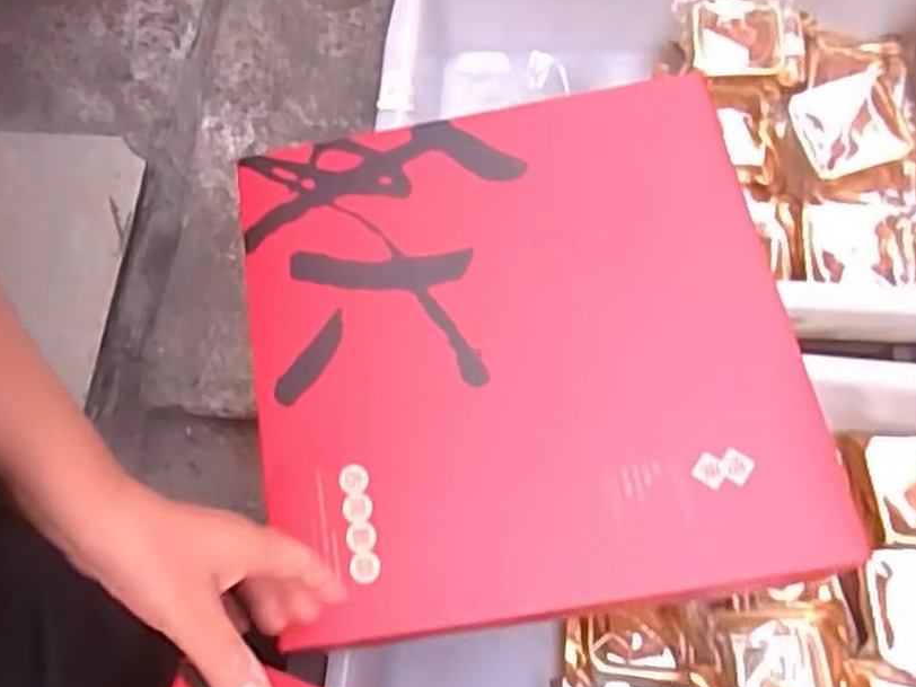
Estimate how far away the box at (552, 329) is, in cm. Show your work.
Opposite edges: (256, 419), (798, 341)
Real span ≈ 36.4 cm
Apparent span = √((798 - 256)² + (419 - 341)²) = 548 px
Focal length ≈ 900 px
Distance from the camera = focal length × real span / apparent span = 900 × 36.4 / 548 = 59.8 cm
